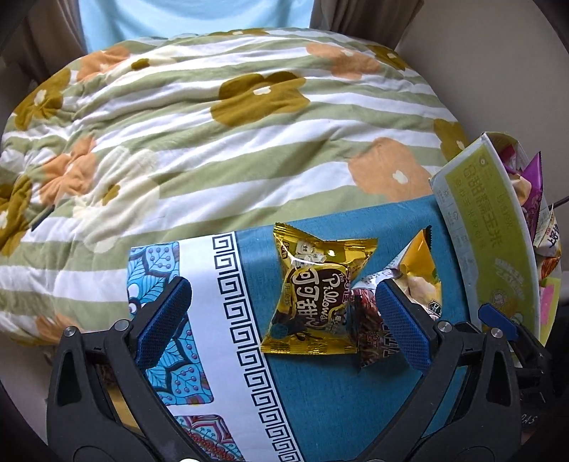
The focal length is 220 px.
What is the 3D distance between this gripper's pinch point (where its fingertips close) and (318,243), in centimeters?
5.0

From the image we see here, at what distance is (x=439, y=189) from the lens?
0.815 ft

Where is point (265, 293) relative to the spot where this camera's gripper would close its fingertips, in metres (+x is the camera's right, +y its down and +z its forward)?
(-0.018, 0.037, 0.070)

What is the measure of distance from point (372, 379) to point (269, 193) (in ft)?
1.194

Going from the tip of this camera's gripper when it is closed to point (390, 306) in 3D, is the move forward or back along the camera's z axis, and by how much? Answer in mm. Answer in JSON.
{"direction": "back", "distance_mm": 38}

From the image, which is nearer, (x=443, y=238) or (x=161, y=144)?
(x=443, y=238)

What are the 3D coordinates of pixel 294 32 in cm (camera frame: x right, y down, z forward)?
(4.7, -82.3, 72.0)

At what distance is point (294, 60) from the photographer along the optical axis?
0.579 m

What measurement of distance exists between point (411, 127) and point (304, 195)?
0.483 metres

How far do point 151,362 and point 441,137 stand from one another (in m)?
0.894

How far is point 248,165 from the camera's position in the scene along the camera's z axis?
0.436 m

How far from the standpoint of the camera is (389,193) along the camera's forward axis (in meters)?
0.463

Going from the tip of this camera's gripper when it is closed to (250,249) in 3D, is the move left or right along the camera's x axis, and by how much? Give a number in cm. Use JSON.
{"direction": "left", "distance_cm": 3.5}

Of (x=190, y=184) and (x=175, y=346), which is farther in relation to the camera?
(x=190, y=184)

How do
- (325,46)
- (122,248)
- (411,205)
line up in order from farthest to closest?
(325,46)
(122,248)
(411,205)

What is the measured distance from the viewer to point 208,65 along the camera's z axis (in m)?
0.538

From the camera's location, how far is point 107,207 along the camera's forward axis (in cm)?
38.1

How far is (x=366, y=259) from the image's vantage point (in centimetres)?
16.5

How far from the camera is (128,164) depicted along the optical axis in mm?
417

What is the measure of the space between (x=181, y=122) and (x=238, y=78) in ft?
0.712

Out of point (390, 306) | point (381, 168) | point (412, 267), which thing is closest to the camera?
point (390, 306)

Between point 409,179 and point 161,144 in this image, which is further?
point 409,179

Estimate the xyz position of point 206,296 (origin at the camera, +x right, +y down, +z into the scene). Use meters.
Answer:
(-0.074, 0.075, 0.191)

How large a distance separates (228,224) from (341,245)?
0.930 feet

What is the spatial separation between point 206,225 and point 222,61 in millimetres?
539

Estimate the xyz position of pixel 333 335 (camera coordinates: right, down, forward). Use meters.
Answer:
(0.042, 0.099, 0.163)

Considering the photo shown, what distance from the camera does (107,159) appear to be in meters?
0.417
